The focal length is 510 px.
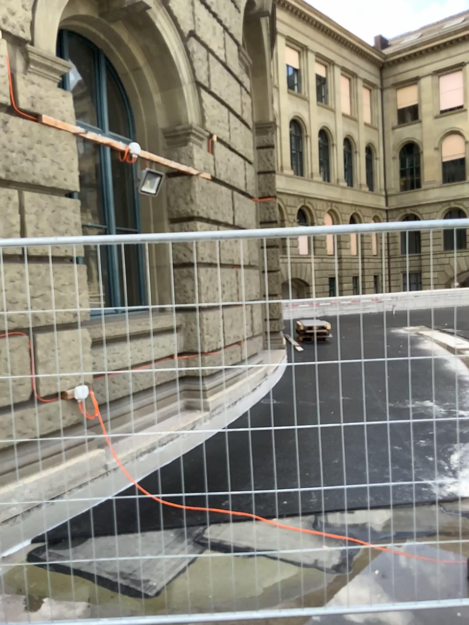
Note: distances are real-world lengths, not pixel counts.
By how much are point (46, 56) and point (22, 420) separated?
2.64 m

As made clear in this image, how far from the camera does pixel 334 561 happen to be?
3.09 meters

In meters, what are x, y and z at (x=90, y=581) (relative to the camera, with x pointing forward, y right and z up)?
(3.02, -0.85, -1.59)

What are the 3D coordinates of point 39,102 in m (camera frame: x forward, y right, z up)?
(3.73, -1.42, 1.51)

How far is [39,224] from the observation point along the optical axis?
3.73 m

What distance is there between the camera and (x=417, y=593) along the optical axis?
2812 millimetres

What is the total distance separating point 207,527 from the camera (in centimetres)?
361

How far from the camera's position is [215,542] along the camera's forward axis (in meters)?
3.40

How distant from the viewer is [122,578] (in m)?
3.01

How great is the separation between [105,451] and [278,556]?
1.63 meters

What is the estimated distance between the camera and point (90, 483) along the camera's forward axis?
3.93 meters

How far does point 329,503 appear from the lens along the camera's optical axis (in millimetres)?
3775

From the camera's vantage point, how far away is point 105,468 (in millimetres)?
4039

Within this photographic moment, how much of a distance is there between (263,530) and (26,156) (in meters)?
3.07

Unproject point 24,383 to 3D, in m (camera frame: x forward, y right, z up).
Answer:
(3.52, -1.44, -0.50)
